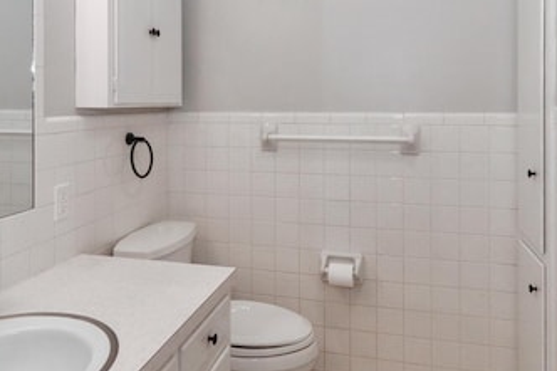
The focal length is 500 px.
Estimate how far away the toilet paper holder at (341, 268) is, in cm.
217.4
